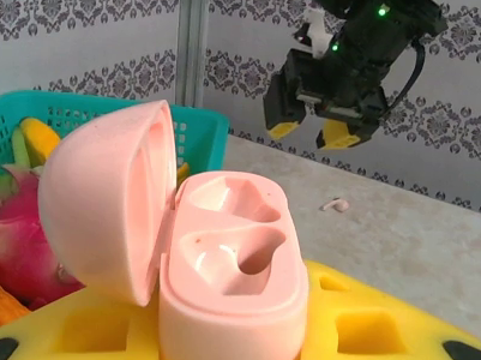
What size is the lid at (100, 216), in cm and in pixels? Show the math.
Real size ~ 2.8 cm
Endpoints: (85, 285), (124, 109)
Size in the image = sqrt((124 - 85)**2 + (285 - 109)**2) = 180 px
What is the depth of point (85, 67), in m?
0.65
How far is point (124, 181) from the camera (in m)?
0.06
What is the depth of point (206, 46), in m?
0.82
